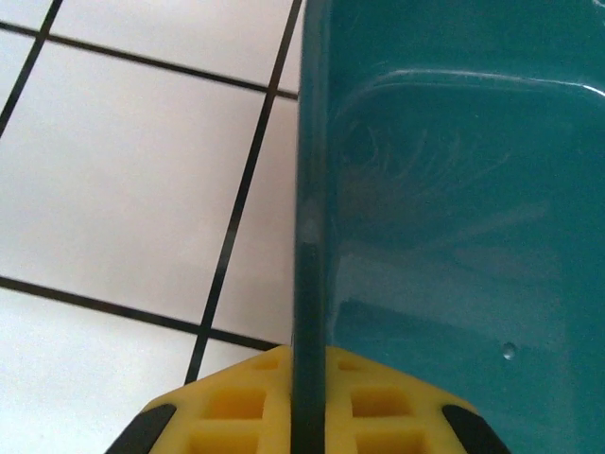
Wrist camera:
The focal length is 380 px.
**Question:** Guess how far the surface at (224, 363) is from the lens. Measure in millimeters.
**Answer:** 132mm.

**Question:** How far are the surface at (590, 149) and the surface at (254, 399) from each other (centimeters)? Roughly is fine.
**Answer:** 18cm.

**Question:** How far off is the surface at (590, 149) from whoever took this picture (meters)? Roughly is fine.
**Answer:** 0.16m.

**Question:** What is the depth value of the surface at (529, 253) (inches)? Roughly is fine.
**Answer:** 6in.

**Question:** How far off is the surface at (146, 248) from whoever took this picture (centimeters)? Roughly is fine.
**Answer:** 14cm.

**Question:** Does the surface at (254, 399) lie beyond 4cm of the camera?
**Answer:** Yep.

